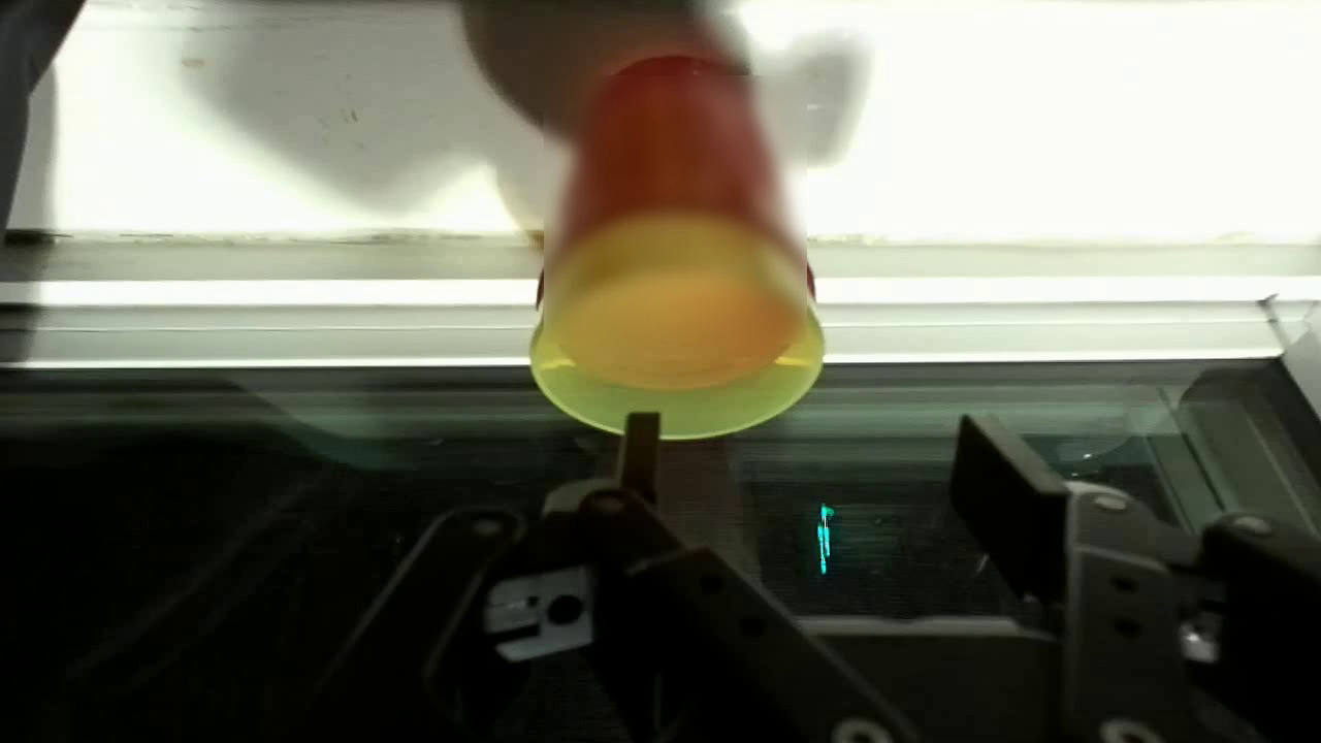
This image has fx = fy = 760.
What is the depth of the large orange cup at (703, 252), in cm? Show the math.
True size ≈ 6.4 cm
Opposite edges: (563, 230), (809, 270)
Size in the image = sqrt((809 - 563)^2 + (270 - 230)^2) = 249 px
Distance from the camera = focal length * true size / size in the image = 760 * 6.4 / 249 = 19.5 cm
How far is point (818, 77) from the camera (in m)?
0.248
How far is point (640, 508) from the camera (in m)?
0.121
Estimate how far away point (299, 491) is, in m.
0.319
